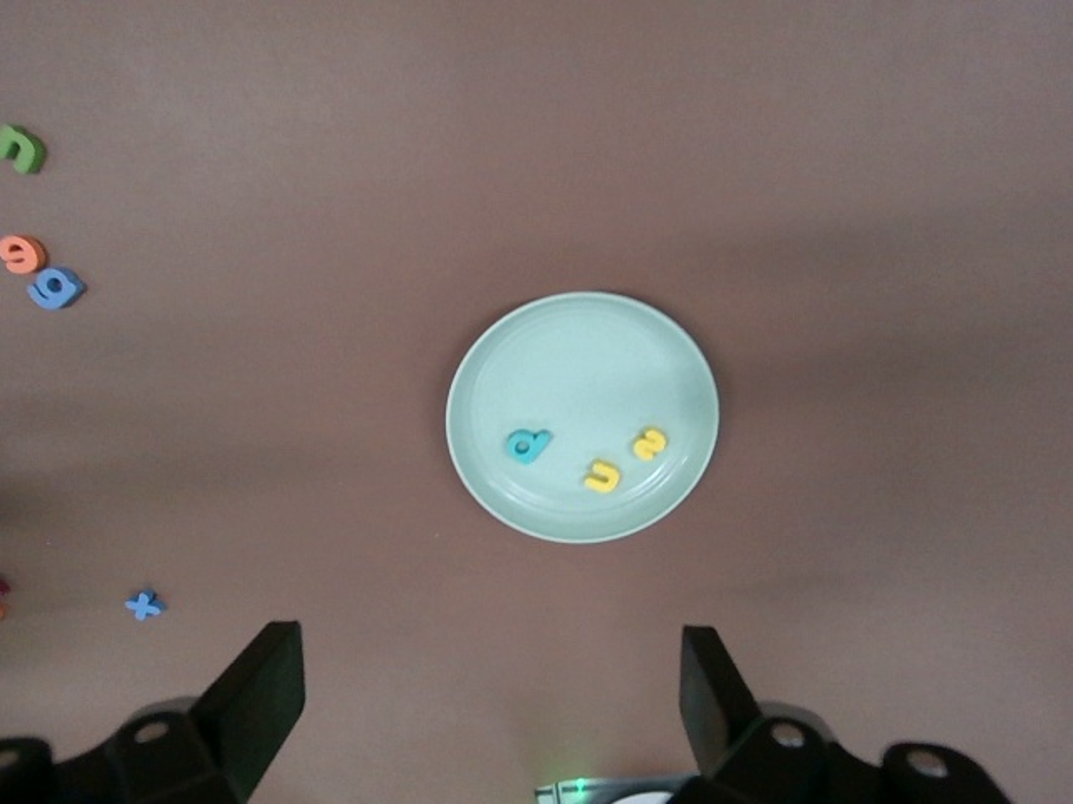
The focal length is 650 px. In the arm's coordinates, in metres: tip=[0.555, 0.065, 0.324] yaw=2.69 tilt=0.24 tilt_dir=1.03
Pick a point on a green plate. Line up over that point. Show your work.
Green plate: at (570, 360)
Where the gripper would land: (529, 330)
Offset right in the image ≈ 0.030 m
Offset up in the image ≈ -0.025 m
Image right, in the arm's axes = (cos(yaw), sin(yaw)) = (cos(2.69), sin(2.69)) = (-0.900, 0.436)
Image up, in the arm's axes = (-sin(yaw), cos(yaw)) = (-0.436, -0.900)
Move = offset right · image right + offset up · image up = 0.030 · (-0.900, 0.436) + (-0.025) · (-0.436, -0.900) = (-0.016, 0.036) m
New position = tip + move = (0.555, 0.065) + (-0.016, 0.036) = (0.539, 0.101) m
Length of the move = √((-0.016)² + 0.036²) = 0.039 m
Already lined up (within 0.02 m)? 0.039 ≥ 0.02, so no
